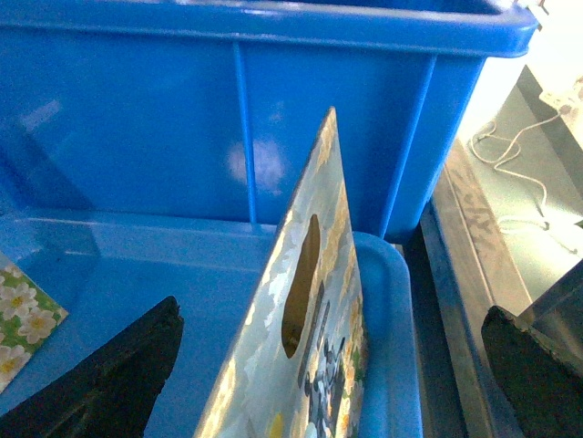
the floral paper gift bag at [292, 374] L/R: Left
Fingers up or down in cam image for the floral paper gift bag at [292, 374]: Down
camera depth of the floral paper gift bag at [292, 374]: 0.097 metres
